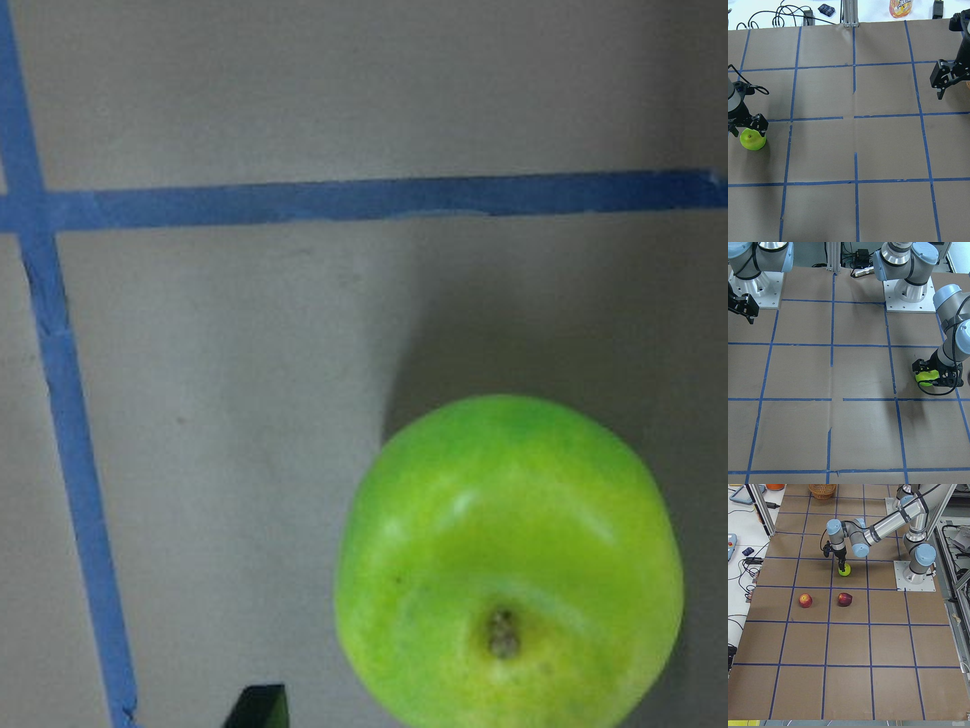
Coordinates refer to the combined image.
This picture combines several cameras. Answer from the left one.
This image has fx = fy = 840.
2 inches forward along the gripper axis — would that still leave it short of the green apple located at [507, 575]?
no
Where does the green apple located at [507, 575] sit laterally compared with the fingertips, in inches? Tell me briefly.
Maybe 0.2 inches to the left.
